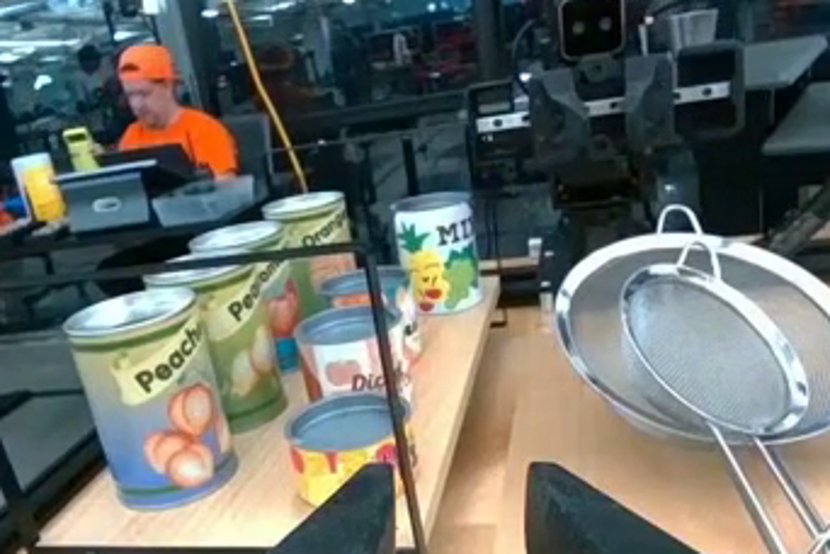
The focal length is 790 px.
The glossy paper-labelled can near [137, 336] has a depth from the camera of 37.7 cm.
The arm's lateral step to align the jaws with the mixed-fruit can near [340, 436] is 3.1 cm to the left.
Along the camera's viewing axis, the mixed-fruit can near [340, 436] is 37.8 cm out.
Relative to the jaws, the side-to-side position of the glossy paper-labelled can near [137, 336] is 12.9 cm to the left.
